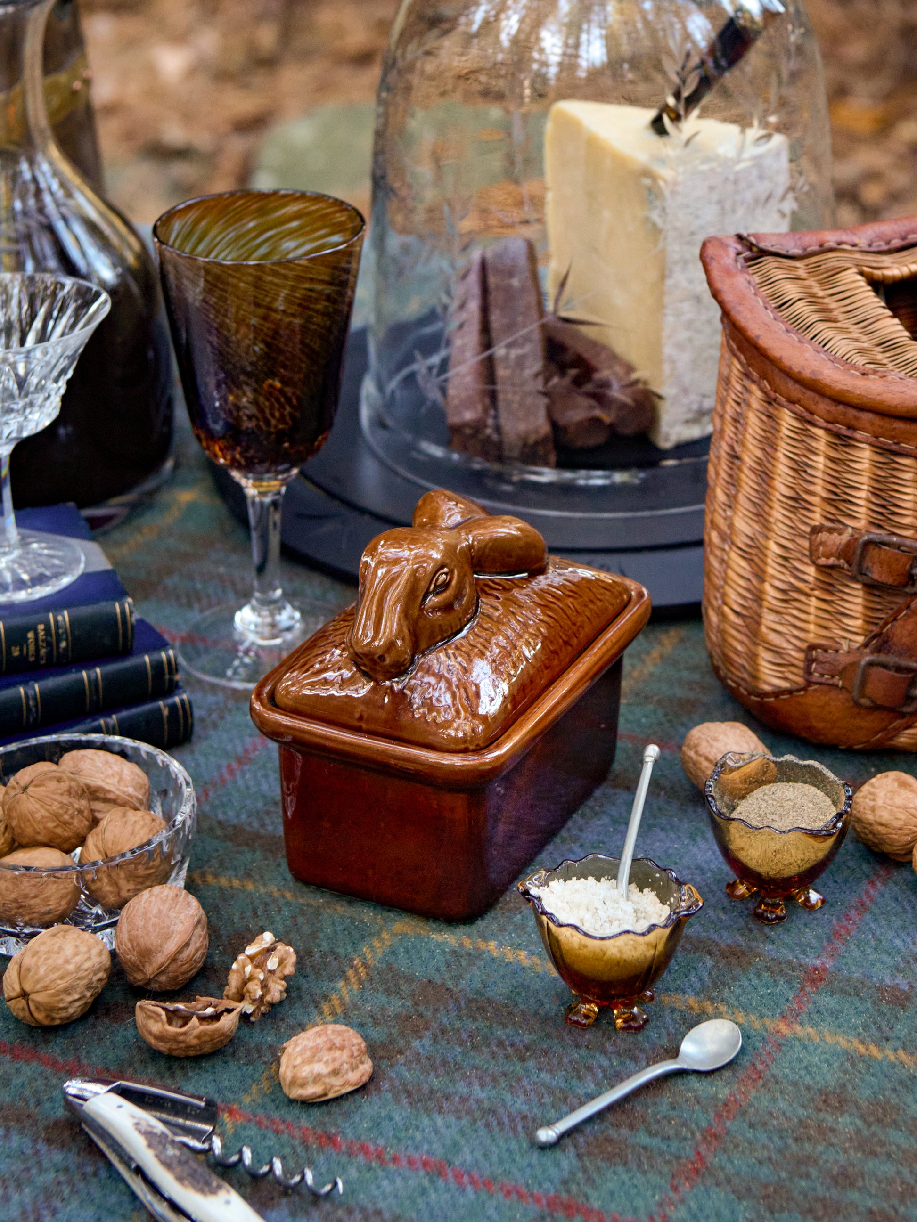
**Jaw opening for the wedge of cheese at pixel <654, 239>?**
4.0 in

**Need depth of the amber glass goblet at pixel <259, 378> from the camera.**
30.5 in

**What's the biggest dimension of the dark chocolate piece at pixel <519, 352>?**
3.8 in

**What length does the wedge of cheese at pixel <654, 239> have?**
5.6 in

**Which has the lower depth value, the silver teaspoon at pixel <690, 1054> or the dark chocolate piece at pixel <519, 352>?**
The silver teaspoon

